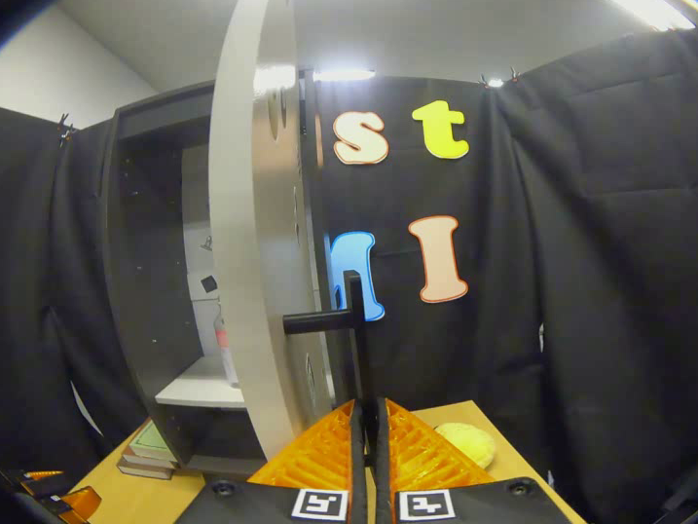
Depth reading at the surface at (485,274) (mm)? -> 951 millimetres.
What's the z-distance of the surface at (525,307) from the camera (mm)? -> 883 millimetres.
For the surface at (398,303) and the surface at (261,430), which is farther from the camera? -> The surface at (398,303).
Does the surface at (334,95) sit beyond the 2000 millimetres mark from the camera? -> No.
What's the depth to the surface at (340,150) (mm)? -> 965 millimetres.
I'd like to know the distance between the surface at (525,307) and the surface at (241,105). Use mm. -> 1023 millimetres.
